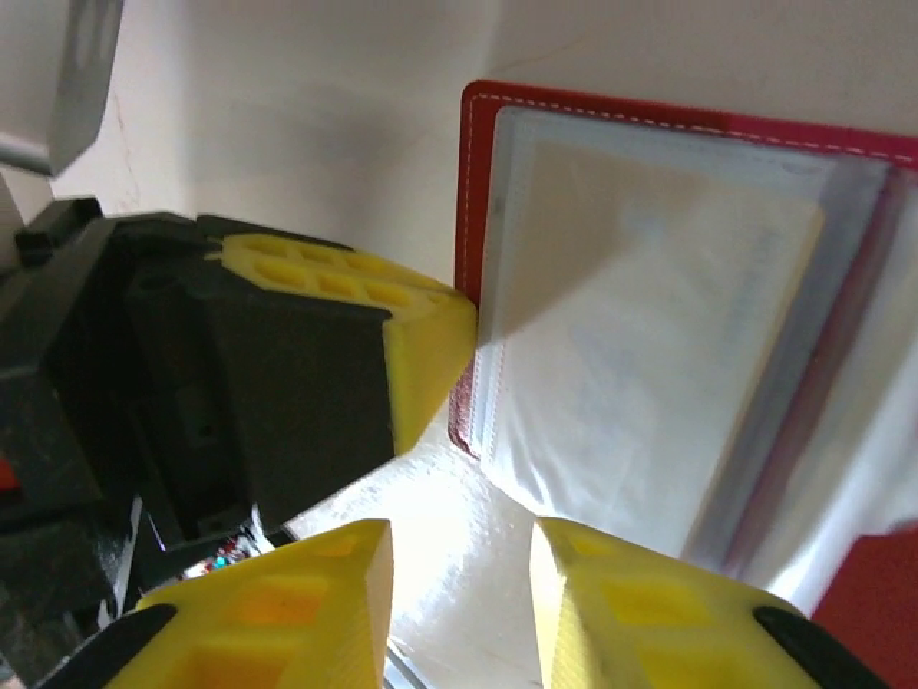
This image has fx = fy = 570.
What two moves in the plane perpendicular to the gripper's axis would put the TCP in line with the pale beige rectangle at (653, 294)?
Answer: It's 0.036m to the right and 0.033m up in the gripper's frame.
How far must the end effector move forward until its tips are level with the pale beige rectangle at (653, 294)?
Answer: Approximately 0.031m.
